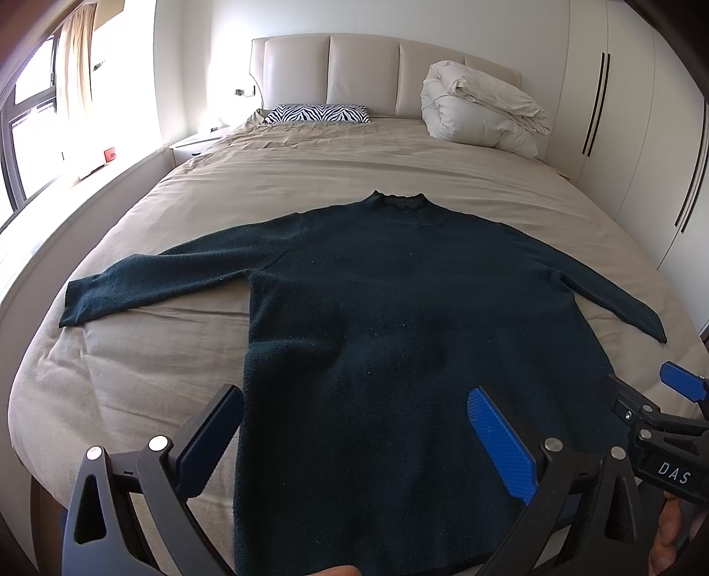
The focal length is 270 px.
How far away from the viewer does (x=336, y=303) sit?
295 mm

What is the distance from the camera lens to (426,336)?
269 millimetres

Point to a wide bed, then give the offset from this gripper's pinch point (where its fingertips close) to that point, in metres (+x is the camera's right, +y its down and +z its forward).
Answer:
[310,177], offset (-0.105, -0.323, 0.439)

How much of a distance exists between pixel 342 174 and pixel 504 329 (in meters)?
0.506

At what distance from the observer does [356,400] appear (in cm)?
21.8

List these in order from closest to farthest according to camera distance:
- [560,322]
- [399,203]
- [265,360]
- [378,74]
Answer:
[265,360], [560,322], [399,203], [378,74]

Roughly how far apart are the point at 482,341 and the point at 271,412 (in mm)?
220

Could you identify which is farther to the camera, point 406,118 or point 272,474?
point 406,118

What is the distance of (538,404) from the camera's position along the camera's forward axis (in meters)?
0.213

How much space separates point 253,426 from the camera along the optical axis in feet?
0.631

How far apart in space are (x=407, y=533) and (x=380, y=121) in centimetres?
176.0

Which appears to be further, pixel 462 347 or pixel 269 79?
pixel 269 79

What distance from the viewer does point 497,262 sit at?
0.366m

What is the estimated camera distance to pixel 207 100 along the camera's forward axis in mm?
1464

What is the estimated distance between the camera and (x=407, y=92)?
1374 millimetres

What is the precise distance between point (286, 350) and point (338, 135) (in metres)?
1.052

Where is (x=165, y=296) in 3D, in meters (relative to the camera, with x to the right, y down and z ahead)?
(-0.241, -0.009, 0.282)

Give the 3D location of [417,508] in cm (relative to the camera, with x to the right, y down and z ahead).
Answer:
(4.5, 15.1, 15.5)
